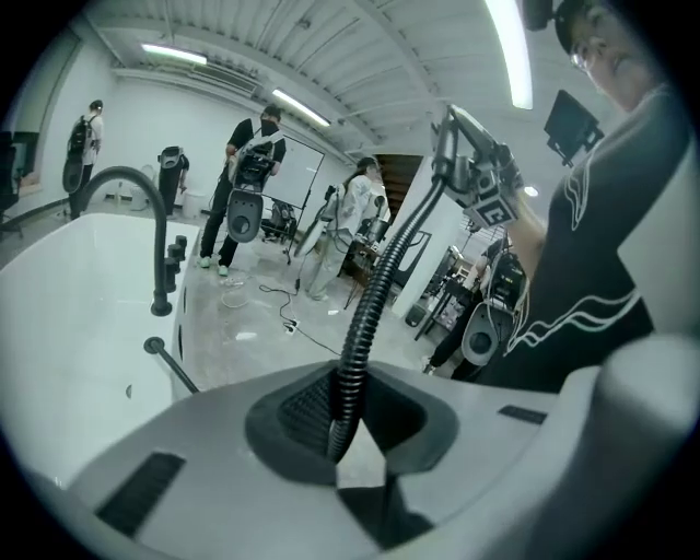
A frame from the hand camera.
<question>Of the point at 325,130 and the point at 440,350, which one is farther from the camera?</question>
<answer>The point at 325,130.</answer>
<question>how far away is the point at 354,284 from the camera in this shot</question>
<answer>271 cm.</answer>
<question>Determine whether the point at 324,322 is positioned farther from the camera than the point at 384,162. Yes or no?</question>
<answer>No.</answer>
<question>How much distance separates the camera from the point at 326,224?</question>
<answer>147 cm.</answer>
